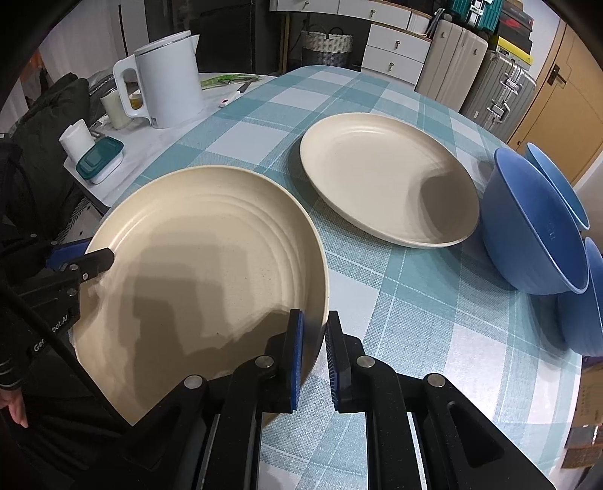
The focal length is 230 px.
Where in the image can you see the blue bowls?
[535,226]

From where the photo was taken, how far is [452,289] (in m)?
0.18

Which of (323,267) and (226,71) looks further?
(226,71)

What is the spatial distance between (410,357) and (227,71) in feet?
6.55

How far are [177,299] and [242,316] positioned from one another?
0.172ft

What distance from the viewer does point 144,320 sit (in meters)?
0.14

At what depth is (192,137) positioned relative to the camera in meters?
0.24

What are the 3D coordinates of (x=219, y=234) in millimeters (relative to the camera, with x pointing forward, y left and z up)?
(164, 70, 20)

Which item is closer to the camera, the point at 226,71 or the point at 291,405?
the point at 291,405

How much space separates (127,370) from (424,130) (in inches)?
18.55

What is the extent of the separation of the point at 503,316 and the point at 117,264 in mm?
360

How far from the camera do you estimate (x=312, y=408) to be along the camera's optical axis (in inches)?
5.08

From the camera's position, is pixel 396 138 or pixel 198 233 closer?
pixel 198 233

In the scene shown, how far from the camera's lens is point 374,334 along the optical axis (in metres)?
0.15

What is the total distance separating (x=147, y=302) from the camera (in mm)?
141

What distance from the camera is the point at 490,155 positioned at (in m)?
0.31

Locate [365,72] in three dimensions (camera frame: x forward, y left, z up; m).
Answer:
(1.021, -0.320, 1.138)

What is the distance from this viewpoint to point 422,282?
177 millimetres
